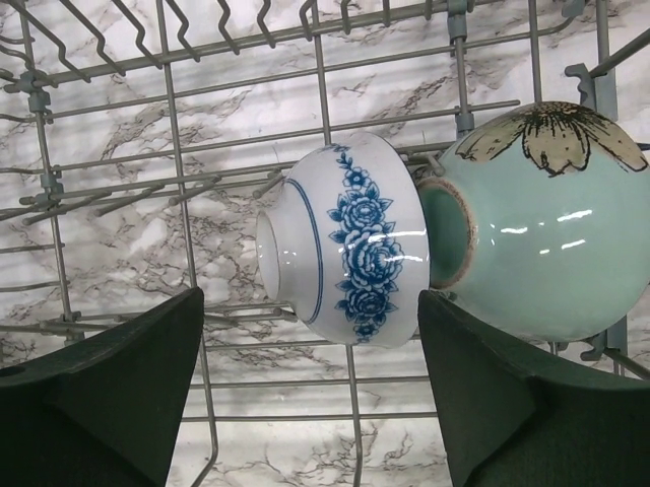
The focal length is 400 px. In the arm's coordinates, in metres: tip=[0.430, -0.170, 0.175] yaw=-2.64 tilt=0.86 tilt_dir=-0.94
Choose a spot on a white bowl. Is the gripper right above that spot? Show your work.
White bowl: at (343, 246)
Going straight down, the gripper lands at: (322, 289)
Error right in the image ~ 0.011 m
Error up in the image ~ 0.019 m
Image right, in the arm's axes = (cos(yaw), sin(yaw)) = (cos(-2.64), sin(-2.64)) = (-0.877, -0.481)
Image up, in the arm's axes = (-sin(yaw), cos(yaw)) = (0.481, -0.877)
Move = error right * image right + error up * image up = 0.011 * (-0.877, -0.481) + 0.019 * (0.481, -0.877) = (-0.001, -0.022) m
Goal = tip + move = (0.430, -0.170) + (-0.001, -0.022) = (0.429, -0.192) m
Distance to move = sqrt((-0.001)**2 + (-0.022)**2) = 0.022 m
Lined up (within 0.02 m)? 0.022 >= 0.02, so no
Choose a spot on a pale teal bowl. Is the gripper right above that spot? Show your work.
Pale teal bowl: at (538, 207)
Going straight down, the gripper lands at: (322, 289)
Error right in the image ~ 0.089 m
Error up in the image ~ 0.035 m
Image right, in the arm's axes = (cos(yaw), sin(yaw)) = (cos(-2.64), sin(-2.64)) = (-0.877, -0.481)
Image up, in the arm's axes = (-sin(yaw), cos(yaw)) = (0.481, -0.877)
Move = error right * image right + error up * image up = 0.089 * (-0.877, -0.481) + 0.035 * (0.481, -0.877) = (-0.061, -0.074) m
Goal = tip + move = (0.430, -0.170) + (-0.061, -0.074) = (0.369, -0.244) m
Distance to move = sqrt((-0.061)**2 + (-0.074)**2) = 0.096 m
Lined up (within 0.02 m)? 0.096 >= 0.02, so no
